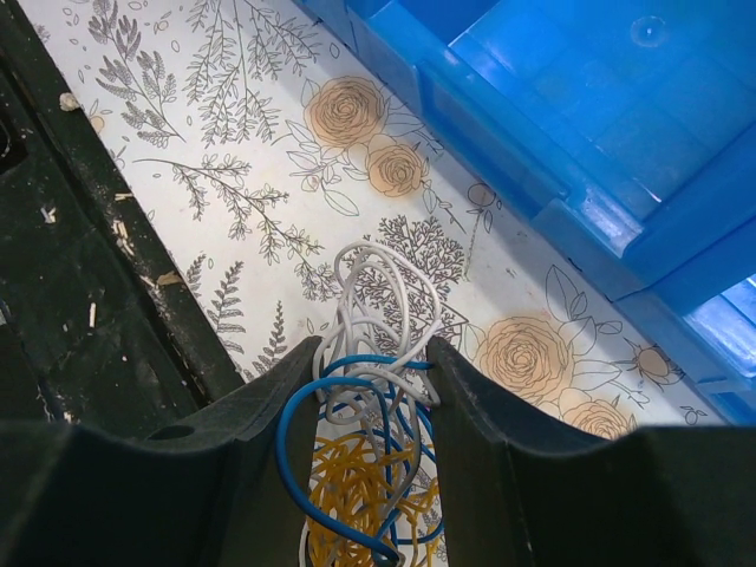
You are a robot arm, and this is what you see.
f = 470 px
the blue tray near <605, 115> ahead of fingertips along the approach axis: 4.6 inches
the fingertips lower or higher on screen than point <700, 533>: higher
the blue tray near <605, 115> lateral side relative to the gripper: right
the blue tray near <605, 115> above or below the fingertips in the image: above
